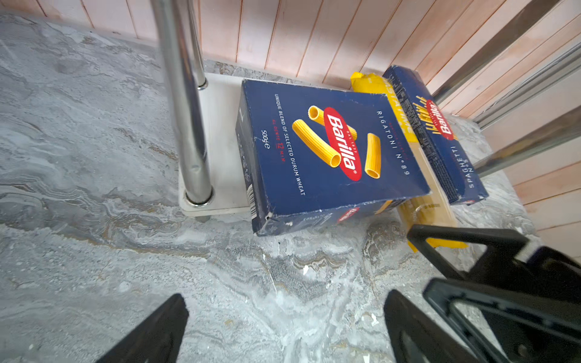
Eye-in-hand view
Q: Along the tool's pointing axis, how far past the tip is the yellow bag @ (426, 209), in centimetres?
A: 16.7 centimetres
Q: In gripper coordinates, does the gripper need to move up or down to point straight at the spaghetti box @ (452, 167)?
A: Down
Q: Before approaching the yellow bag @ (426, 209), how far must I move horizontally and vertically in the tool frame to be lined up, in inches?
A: Right 7.6 inches and down 2.3 inches
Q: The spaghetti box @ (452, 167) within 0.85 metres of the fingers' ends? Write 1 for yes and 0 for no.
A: 1
